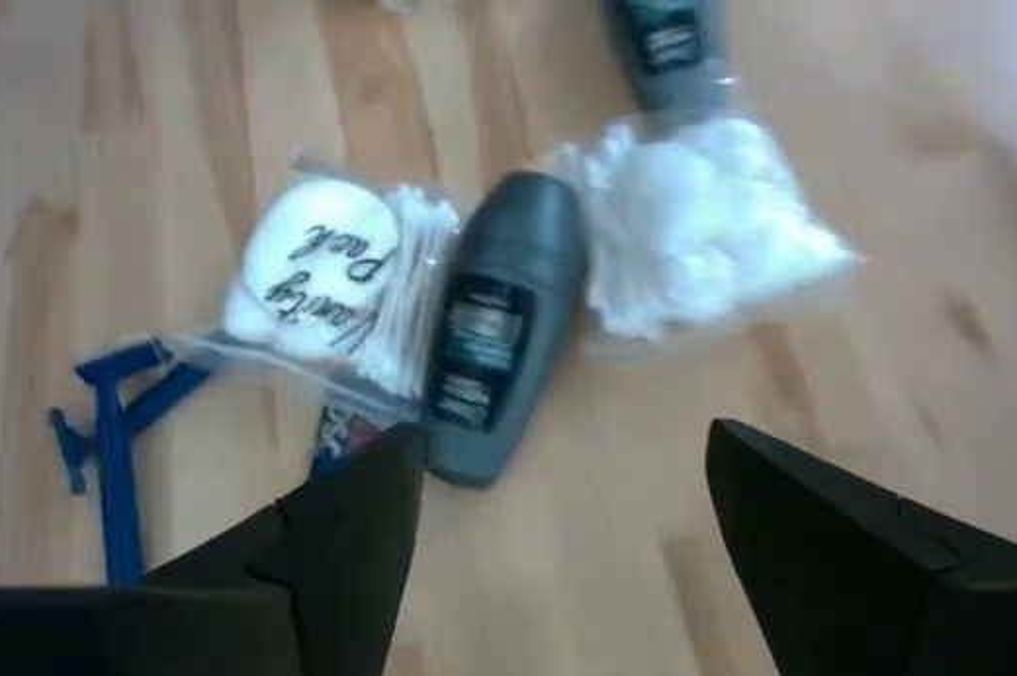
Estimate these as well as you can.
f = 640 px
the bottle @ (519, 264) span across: 4.4 cm
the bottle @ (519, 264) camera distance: 21.7 cm
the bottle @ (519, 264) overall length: 11.3 cm
